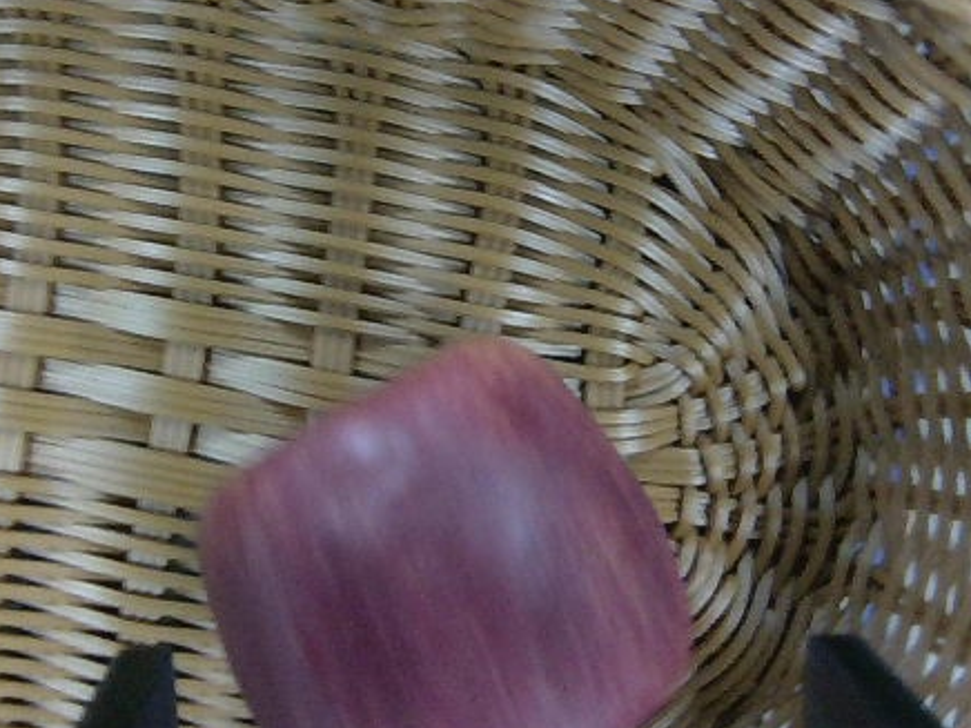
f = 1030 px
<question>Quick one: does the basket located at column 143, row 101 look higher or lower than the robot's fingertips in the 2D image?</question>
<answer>higher</answer>
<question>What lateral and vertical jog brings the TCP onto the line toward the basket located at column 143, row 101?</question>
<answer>6.8 cm to the left / 9.3 cm up</answer>
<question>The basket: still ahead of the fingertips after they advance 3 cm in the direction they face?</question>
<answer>yes</answer>
